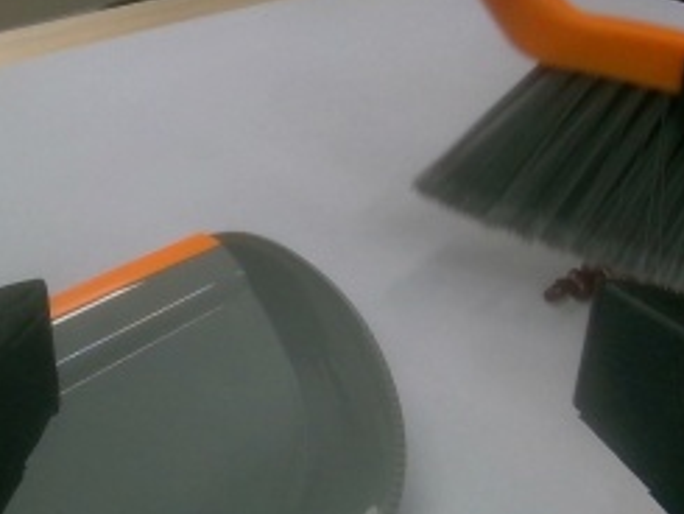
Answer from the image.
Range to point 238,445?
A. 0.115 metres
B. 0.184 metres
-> B.
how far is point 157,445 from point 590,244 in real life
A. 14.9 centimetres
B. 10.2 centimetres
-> A.
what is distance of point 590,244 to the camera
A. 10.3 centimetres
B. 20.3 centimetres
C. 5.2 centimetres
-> B.
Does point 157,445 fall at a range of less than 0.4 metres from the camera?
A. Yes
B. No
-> A.
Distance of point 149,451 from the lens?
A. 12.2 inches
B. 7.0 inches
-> B.
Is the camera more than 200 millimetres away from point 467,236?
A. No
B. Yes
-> B.
